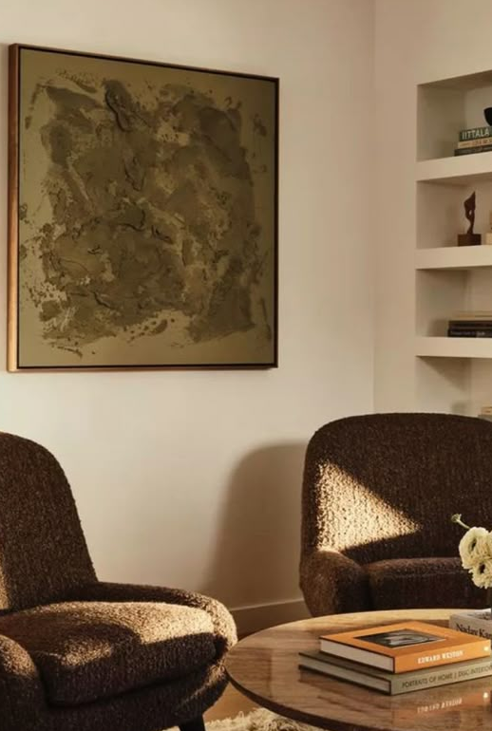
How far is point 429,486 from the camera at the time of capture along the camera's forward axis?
13.4 ft

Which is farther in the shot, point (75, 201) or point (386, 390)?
point (386, 390)

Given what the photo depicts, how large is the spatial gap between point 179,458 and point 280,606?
75 cm

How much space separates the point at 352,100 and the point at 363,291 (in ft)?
2.44

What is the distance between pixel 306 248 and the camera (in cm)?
486

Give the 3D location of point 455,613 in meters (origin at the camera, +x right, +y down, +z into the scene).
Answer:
(0.48, 0.57, 3.00)

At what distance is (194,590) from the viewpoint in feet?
15.1

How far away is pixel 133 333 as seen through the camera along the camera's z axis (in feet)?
14.3

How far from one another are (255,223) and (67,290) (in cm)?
81

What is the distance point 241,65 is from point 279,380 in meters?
1.16

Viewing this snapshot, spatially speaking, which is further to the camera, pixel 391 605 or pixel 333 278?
pixel 333 278

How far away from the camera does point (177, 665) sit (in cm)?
296

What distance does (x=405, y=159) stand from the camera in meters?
4.93

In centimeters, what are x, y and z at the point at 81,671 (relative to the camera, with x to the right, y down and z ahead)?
(-35, 65, 275)

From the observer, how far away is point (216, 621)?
315 cm

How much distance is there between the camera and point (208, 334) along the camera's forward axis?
456cm

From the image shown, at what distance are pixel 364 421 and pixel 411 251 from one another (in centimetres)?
100

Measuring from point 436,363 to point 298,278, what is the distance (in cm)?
63

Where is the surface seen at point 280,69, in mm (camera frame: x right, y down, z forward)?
(129, -1097, 4768)

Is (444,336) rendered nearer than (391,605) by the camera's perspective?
No

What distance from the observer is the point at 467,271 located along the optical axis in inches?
198
